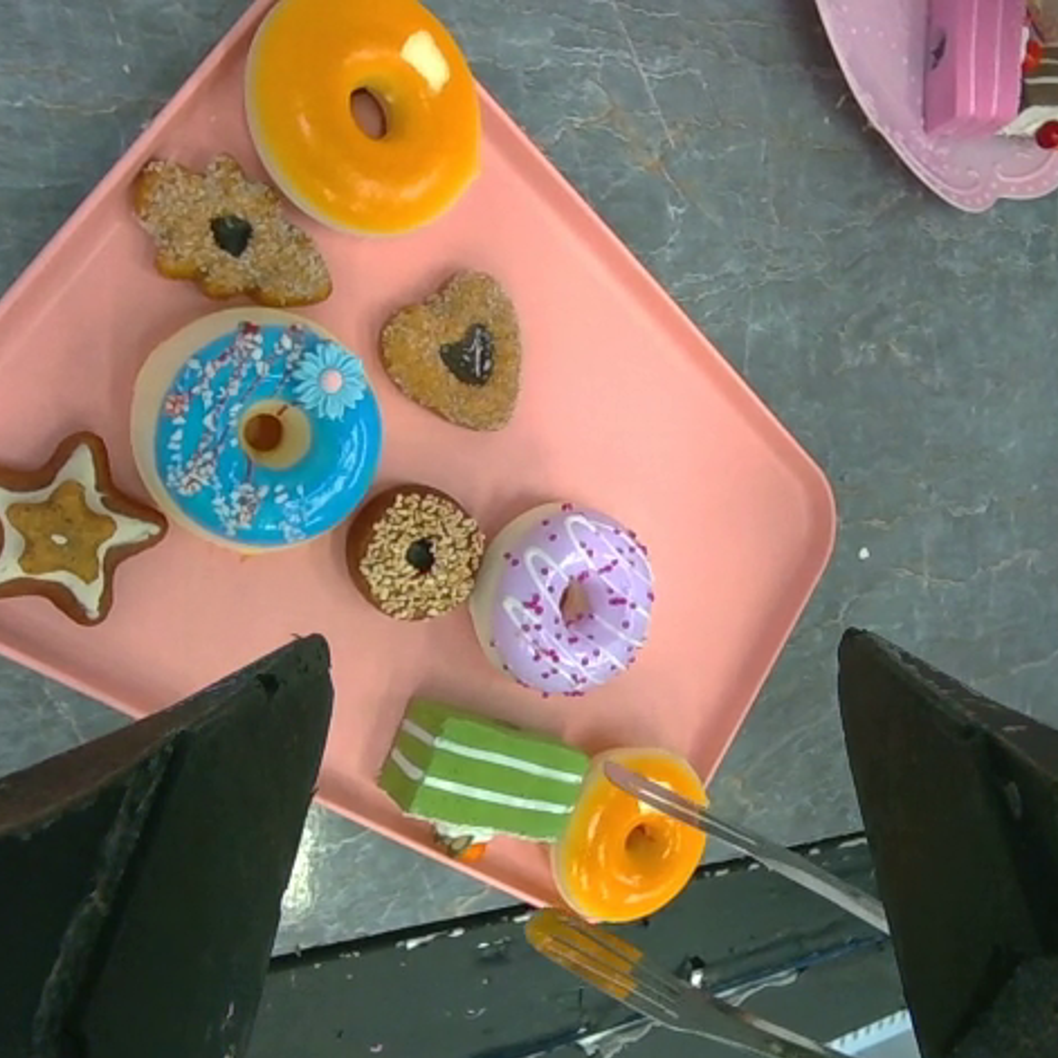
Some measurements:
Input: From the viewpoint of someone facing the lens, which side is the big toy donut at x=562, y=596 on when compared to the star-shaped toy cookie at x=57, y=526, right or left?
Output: left
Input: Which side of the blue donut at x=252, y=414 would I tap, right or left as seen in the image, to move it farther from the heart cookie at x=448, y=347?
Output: right
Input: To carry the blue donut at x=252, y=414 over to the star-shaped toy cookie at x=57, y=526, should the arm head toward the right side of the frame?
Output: no
